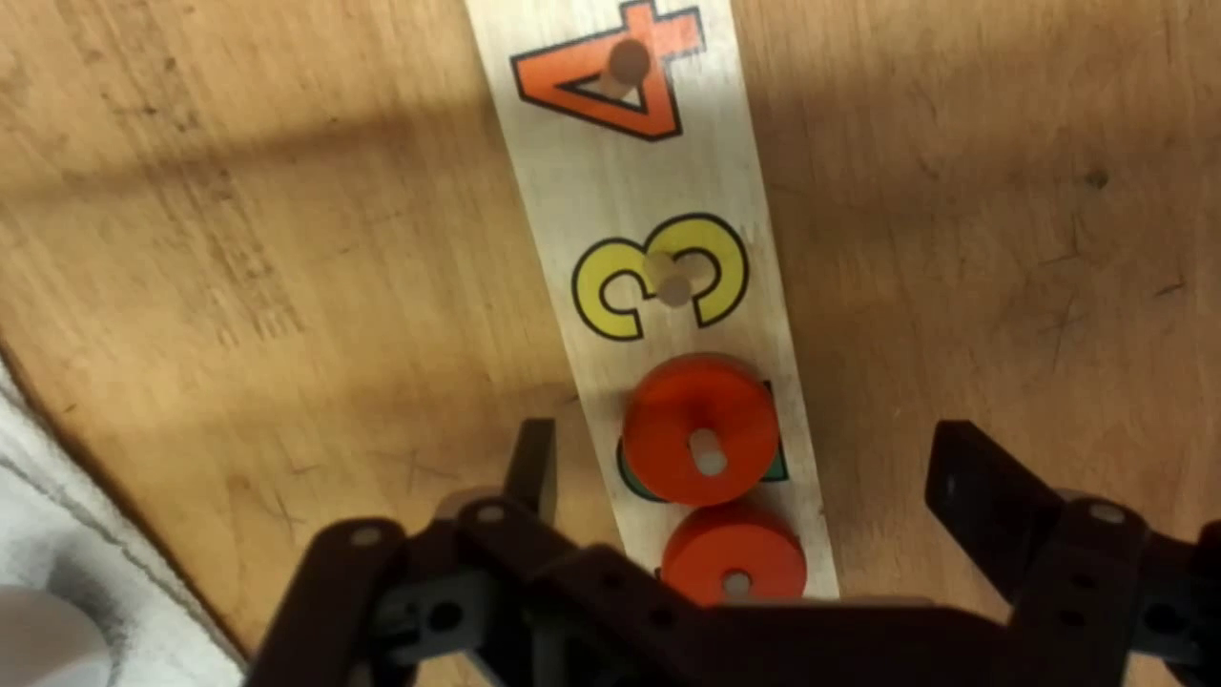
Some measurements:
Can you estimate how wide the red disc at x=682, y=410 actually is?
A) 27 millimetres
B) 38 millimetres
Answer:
B) 38 millimetres
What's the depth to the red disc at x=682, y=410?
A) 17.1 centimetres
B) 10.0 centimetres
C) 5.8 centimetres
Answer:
A) 17.1 centimetres
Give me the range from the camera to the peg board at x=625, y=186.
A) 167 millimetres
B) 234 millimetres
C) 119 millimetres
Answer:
A) 167 millimetres
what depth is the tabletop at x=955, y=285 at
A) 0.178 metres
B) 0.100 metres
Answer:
A) 0.178 metres
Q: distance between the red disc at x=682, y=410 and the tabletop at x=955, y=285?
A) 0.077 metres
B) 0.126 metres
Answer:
A) 0.077 metres
